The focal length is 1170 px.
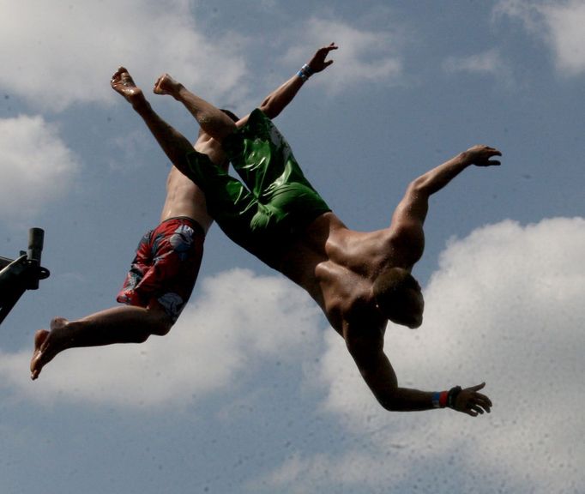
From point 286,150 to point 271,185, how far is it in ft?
1.14

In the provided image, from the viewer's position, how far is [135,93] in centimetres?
889

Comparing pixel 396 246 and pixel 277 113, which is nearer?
pixel 396 246

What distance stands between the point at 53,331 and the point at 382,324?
230cm

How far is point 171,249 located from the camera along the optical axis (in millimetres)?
8805

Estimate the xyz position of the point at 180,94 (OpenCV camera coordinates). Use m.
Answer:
(-0.86, -1.18, 9.05)

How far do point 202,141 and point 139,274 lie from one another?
118cm

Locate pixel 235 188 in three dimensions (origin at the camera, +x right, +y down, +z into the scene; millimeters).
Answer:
(-427, -440, 8789)

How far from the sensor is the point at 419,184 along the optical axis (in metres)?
8.10

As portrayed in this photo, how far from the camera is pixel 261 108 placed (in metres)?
9.37

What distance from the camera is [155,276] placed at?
8.80 meters

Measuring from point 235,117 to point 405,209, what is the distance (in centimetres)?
201

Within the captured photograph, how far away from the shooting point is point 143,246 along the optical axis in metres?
9.12

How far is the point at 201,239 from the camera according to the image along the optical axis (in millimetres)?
8984

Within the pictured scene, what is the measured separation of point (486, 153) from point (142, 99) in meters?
2.63

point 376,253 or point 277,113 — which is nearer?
point 376,253

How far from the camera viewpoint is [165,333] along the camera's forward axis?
344 inches

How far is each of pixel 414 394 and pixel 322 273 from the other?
1.10m

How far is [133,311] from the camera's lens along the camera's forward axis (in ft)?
28.0

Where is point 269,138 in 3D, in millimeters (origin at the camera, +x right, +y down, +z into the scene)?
(-172, -822, 8891)
